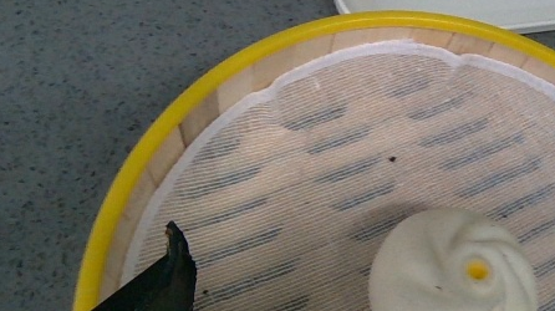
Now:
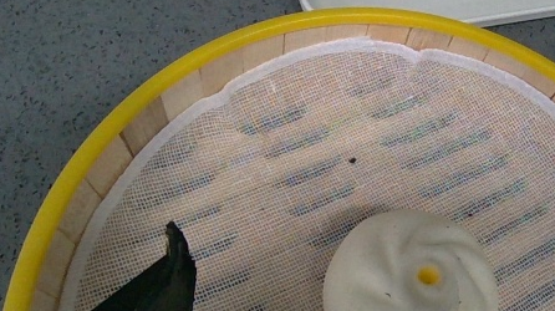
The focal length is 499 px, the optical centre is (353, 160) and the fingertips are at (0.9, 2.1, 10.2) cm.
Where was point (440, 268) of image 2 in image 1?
[488, 264]
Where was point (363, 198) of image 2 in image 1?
[403, 196]
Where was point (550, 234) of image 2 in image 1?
out of view
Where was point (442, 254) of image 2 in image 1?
[489, 251]
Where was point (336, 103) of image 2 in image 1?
[376, 103]
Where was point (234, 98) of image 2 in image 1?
[280, 94]
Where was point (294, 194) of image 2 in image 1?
[337, 190]
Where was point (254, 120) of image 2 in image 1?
[297, 116]
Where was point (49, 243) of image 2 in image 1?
[115, 227]
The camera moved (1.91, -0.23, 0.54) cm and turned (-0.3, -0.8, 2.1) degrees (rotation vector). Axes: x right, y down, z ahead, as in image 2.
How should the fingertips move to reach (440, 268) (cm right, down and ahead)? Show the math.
Same point in image 1: (488, 264)
Lens distortion: small
Corrected for the turn = (488, 264) rotated by (0.3, 0.8, -2.1) degrees = (499, 257)
Parallax in x = 499 - 440 = 59 px
Pixels from centre = 499 - 353 = 146 px
Depth = (focal length × move right - pixels from centre × move ahead) / parallax = (499 × 1.91 - 146 × 0.54) / 59 = (953.09 - 78.84) / 59 = 874.25 / 59 = 14.8 cm
Right of the camera = (x - centre x) × depth / focal length = (440 - 353) × 14.8 / 499 = 2.6 cm
Down from the camera = (y - centre y) × depth / focal length = (268 - 160) × 14.8 / 499 = 3.2 cm
Offset = (right, down, depth) - fingertips = (2.6, 3.2, 14.8) - (0.9, 2.1, 10.2) = (1.7, 1.1, 4.6) cm
Between the fingers? no
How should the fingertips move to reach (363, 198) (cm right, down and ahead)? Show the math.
Same point in image 1: (403, 196)
Lens distortion: small
Corrected for the turn = (403, 196) rotated by (0.3, 0.8, -2.1) degrees = (411, 191)
Parallax in x = 411 - 363 = 48 px
Pixels from centre = 411 - 353 = 58 px
Depth = (focal length × move right - pixels from centre × move ahead) / parallax = (499 × 1.91 - 58 × 0.54) / 48 = (953.09 - 31.32) / 48 = 921.77 / 48 = 19.2 cm
Right of the camera = (x - centre x) × depth / focal length = (363 - 353) × 19.2 / 499 = 0.4 cm
Down from the camera = (y - centre y) × depth / focal length = (198 - 160) × 19.2 / 499 = 1.5 cm
Offset = (right, down, depth) - fingertips = (0.4, 1.5, 19.2) - (0.9, 2.1, 10.2) = (-0.5, -0.6, 9.0) cm
Between the fingers? no
